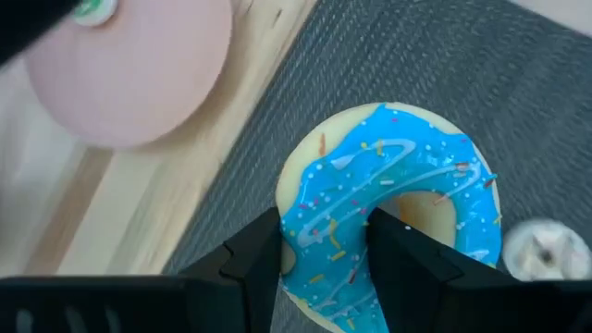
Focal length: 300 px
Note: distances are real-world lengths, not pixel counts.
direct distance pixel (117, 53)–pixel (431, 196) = 290 mm
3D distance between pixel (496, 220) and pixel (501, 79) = 173 mm
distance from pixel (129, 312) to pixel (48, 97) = 303 mm
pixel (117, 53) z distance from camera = 267 mm
